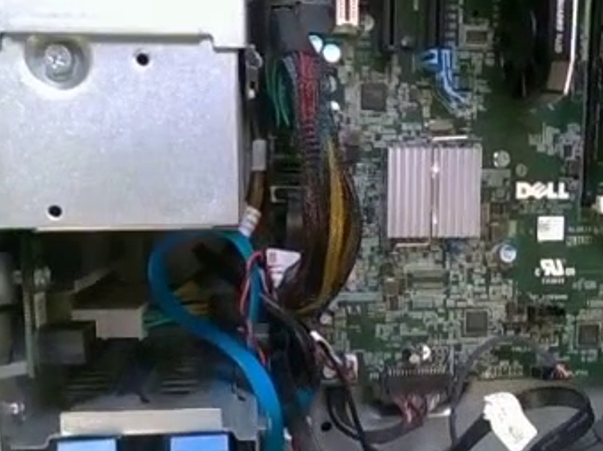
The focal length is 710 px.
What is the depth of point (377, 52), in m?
0.31
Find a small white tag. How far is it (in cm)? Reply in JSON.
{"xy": [514, 432], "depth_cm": 24.1}
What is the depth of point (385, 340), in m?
0.34
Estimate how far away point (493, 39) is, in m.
0.32
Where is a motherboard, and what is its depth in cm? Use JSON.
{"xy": [539, 41], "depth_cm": 26.2}
